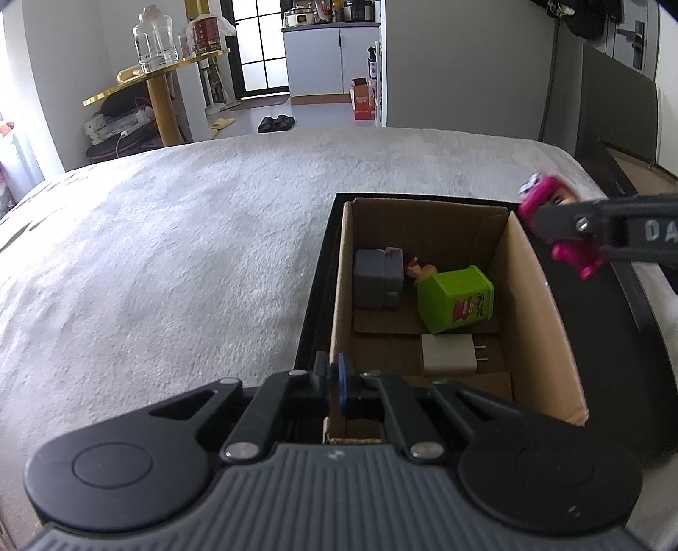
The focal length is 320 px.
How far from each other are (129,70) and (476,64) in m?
1.481

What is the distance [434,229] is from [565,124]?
151.5 cm

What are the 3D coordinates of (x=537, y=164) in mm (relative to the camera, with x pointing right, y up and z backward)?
(408, 238, -509)

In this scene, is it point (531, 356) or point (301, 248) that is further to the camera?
point (301, 248)

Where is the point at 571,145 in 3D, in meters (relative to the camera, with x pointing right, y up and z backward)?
(1.133, 0.653, -1.083)

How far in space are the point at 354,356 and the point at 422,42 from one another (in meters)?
1.487

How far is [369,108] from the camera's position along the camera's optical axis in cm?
185.9

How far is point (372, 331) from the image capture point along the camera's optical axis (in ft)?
0.862

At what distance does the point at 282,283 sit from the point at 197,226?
190 millimetres

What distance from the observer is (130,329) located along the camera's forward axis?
294 mm

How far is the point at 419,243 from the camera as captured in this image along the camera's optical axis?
0.887 ft

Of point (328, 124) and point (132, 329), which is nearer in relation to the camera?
point (132, 329)

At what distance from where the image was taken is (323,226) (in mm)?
387

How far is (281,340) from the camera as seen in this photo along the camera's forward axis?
0.273 m

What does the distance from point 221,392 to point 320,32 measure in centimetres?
270.4

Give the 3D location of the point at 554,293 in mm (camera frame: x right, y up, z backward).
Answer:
(241, -12, -285)

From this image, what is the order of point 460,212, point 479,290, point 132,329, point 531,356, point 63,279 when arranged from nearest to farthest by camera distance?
point 531,356, point 479,290, point 460,212, point 132,329, point 63,279

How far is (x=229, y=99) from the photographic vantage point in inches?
105.18

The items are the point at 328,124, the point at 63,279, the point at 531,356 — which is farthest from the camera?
the point at 328,124

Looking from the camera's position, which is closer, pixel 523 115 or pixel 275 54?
pixel 523 115

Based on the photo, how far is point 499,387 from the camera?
0.696ft

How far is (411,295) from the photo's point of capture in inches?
11.25

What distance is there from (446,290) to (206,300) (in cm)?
23.6
